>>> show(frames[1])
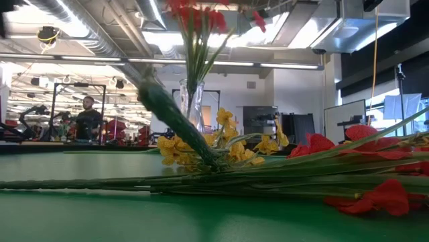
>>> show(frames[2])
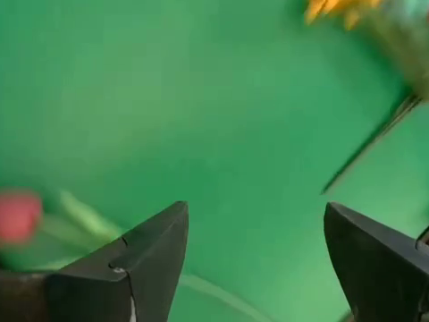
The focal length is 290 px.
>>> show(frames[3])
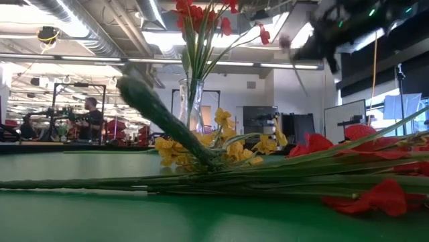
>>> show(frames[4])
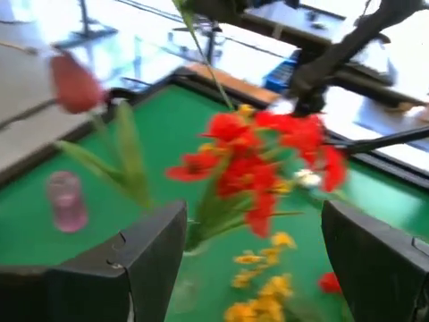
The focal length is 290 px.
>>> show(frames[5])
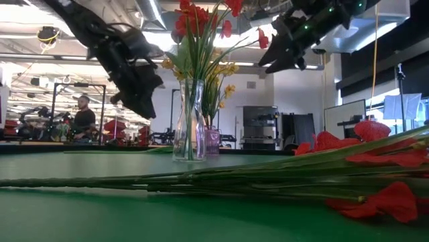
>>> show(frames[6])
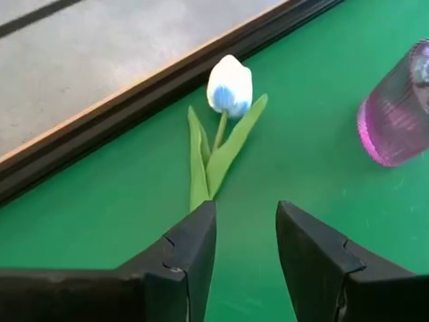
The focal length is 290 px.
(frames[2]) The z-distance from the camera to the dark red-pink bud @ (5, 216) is 22.0cm.
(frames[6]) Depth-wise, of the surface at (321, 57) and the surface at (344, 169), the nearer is the surface at (344, 169).
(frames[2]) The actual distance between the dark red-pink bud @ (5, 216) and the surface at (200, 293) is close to 17.6cm.
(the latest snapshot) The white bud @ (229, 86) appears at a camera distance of 21.5cm.
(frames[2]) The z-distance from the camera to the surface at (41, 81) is 23.2cm.
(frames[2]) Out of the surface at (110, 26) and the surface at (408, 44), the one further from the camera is the surface at (408, 44).
